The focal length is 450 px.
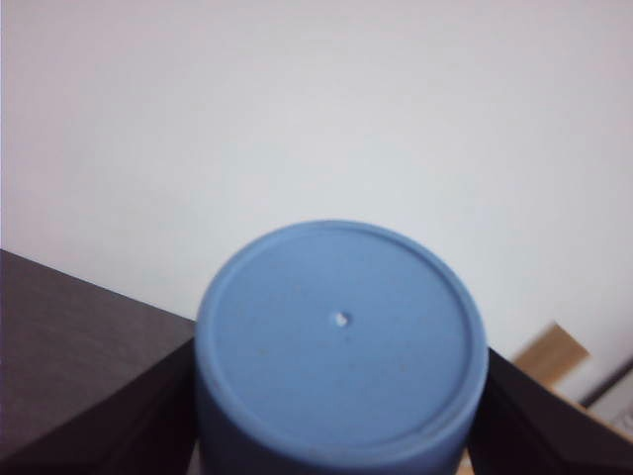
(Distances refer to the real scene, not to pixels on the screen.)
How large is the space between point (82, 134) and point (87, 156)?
26mm

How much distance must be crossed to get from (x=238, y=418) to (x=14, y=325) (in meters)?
0.463

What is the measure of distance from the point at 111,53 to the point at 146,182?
0.142 metres

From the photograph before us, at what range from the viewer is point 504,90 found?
0.626 m

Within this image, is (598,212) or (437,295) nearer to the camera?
(437,295)

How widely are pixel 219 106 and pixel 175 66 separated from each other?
0.060 meters

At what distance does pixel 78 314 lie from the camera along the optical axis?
1.662ft

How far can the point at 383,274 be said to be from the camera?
95mm

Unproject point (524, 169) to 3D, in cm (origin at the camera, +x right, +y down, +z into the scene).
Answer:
(31.0, -10.7, 71.7)

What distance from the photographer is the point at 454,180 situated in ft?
2.236

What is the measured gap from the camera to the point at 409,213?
0.687 meters

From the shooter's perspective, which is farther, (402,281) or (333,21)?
(333,21)

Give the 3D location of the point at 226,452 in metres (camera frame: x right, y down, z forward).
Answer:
(-0.018, 0.038, 0.079)

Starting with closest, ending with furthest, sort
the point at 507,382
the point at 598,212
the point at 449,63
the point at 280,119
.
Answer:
the point at 507,382
the point at 280,119
the point at 449,63
the point at 598,212

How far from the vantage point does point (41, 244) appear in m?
0.514

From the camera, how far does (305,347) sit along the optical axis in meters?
0.082

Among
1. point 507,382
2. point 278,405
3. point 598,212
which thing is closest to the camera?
point 278,405

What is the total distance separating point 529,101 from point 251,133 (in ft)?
1.321

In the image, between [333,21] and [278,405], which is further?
[333,21]

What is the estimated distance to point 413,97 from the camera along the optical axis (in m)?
0.587

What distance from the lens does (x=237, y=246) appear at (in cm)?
61.4

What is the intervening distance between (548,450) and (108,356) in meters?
0.505

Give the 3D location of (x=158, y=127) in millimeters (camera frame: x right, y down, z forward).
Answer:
(-187, -120, 495)
